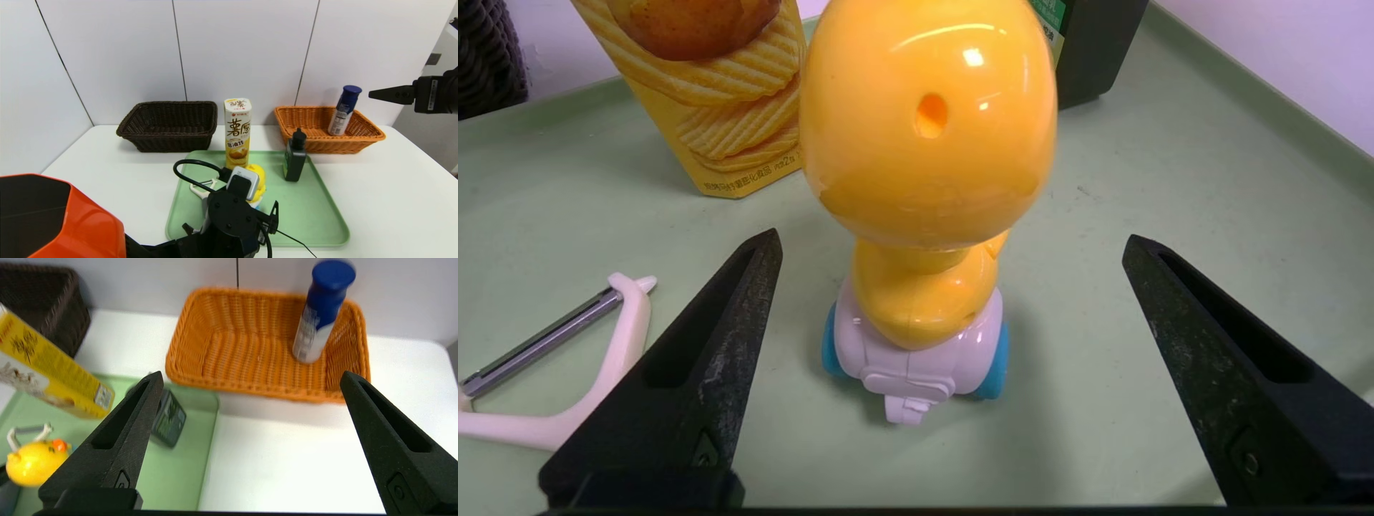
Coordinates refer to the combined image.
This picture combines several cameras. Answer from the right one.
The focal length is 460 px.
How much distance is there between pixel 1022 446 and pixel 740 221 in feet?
0.450

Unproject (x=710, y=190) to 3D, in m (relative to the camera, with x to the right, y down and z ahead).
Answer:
(-0.086, -0.029, 0.192)

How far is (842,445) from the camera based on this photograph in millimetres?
146

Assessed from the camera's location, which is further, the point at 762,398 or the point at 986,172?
the point at 762,398

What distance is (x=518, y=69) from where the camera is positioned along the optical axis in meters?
0.226

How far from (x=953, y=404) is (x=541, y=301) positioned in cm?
15.8

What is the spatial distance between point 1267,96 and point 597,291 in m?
0.305

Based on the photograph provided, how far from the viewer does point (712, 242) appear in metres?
0.185

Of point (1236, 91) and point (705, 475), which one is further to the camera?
point (1236, 91)

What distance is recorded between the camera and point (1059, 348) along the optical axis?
162mm

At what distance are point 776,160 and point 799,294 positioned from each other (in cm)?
5.9

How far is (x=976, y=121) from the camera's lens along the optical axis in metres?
0.067

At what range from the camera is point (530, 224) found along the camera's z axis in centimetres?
19.0

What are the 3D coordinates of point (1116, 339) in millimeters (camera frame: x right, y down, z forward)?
(72, 28, 164)

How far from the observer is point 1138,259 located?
11.5 cm

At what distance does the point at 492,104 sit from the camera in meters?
0.212
